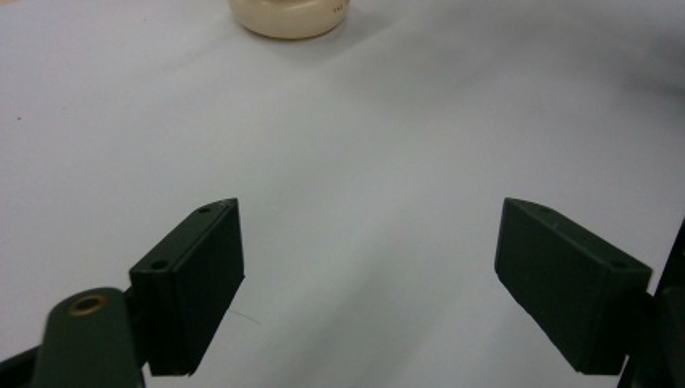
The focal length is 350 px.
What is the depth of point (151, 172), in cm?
20.3
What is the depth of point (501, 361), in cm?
15.2
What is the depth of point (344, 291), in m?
0.167
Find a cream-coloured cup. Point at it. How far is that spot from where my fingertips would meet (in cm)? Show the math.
Where the fingertips would meet: at (372, 217), depth ≈ 11.4 cm
Cream-coloured cup: at (283, 20), depth ≈ 26.9 cm
Ahead = object depth − fingertip depth = 26.9 − 11.4 = 15.5 cm
Right of the fingertips ≈ -5.5 cm
Down from the fingertips ≈ -14.1 cm
Distance = √(ahead² + right² + down²) = √(15.5² + (-5.5)² + (-14.1)²) = 21.7 cm
